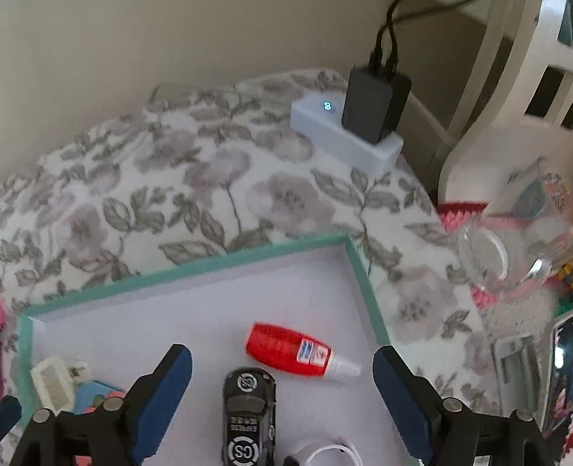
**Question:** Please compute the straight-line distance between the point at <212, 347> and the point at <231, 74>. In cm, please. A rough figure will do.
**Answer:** Close to 39 cm.

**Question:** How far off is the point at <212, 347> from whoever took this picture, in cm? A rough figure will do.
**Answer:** 18 cm.

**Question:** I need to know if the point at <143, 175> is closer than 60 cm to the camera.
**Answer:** yes

